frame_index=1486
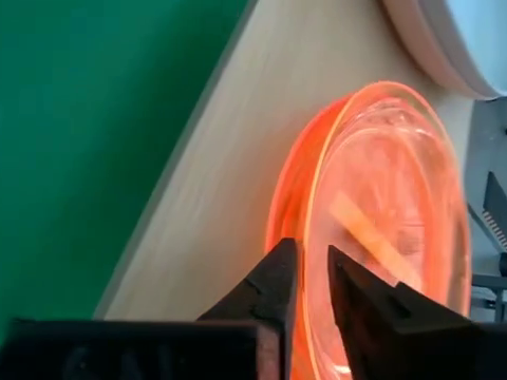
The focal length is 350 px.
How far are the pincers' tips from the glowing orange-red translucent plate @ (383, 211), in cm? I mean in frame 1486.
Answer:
9.1
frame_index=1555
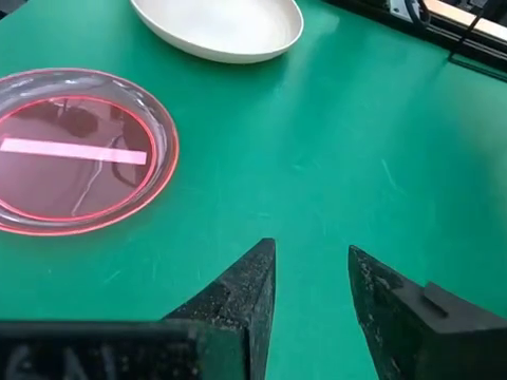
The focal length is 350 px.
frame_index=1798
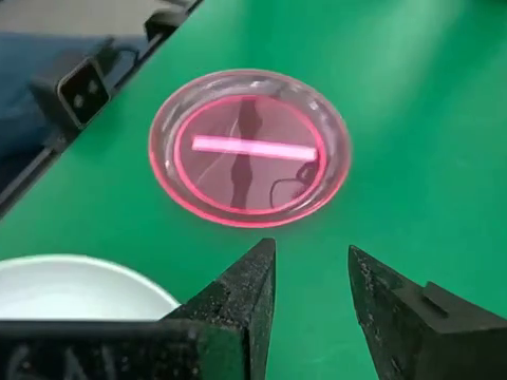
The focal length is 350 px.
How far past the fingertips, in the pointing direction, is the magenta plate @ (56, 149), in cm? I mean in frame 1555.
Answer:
15.7
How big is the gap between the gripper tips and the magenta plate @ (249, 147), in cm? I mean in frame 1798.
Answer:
18.3
